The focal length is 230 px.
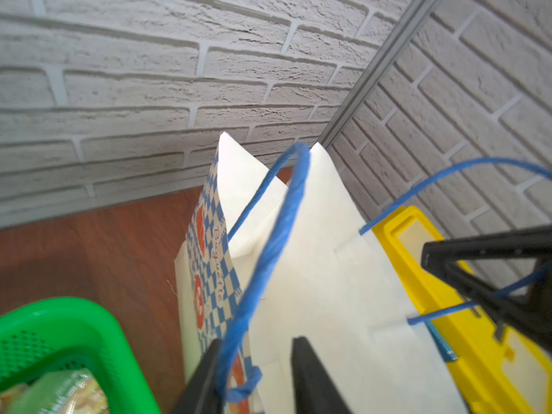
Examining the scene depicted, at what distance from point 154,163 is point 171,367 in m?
0.315

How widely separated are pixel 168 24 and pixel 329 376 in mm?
359

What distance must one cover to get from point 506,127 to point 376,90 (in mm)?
254

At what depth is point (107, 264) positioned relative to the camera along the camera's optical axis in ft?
1.128

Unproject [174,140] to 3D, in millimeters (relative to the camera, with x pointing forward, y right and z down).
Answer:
(408, -185, -111)

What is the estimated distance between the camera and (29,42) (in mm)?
215

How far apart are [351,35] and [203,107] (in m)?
0.302

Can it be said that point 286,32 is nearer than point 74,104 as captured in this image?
No

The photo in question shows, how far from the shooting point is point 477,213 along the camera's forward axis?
48.6 cm

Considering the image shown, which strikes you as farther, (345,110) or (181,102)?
(345,110)

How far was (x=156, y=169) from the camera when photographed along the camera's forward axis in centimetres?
43.0

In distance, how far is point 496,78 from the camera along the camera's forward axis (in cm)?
42.8

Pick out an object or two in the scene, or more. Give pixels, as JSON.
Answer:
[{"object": "blue cord handle", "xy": [278, 233]}]

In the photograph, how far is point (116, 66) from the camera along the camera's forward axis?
0.273 metres

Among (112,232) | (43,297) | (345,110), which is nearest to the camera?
(43,297)

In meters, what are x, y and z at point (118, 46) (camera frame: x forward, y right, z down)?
(0.262, -0.184, -0.176)

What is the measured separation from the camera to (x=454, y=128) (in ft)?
1.588

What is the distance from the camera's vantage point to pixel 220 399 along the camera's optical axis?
6.3 cm
